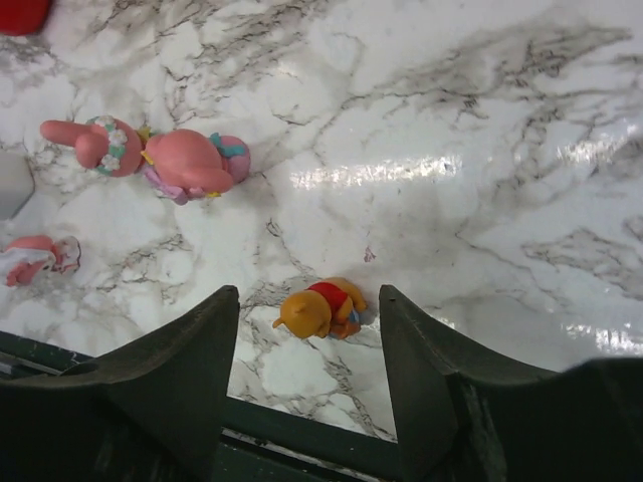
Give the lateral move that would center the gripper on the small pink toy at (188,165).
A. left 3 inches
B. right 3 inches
A
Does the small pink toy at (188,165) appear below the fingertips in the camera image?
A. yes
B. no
B
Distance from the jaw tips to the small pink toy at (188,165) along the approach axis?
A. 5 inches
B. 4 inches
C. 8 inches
B
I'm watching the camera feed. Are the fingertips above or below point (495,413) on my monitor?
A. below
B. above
B
